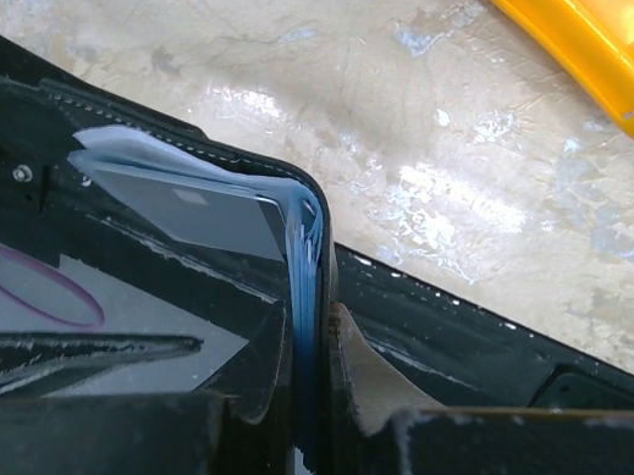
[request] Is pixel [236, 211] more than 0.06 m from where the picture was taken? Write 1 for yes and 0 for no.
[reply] 1
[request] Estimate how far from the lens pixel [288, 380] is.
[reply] 0.087 m
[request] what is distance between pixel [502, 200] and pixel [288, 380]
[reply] 0.255 m
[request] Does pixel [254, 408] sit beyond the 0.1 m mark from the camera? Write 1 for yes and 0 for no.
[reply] 0
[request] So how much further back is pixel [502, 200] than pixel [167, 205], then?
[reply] 0.149 m
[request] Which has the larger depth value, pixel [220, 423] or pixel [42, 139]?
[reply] pixel [42, 139]
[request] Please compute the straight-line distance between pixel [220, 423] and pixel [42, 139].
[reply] 0.162 m
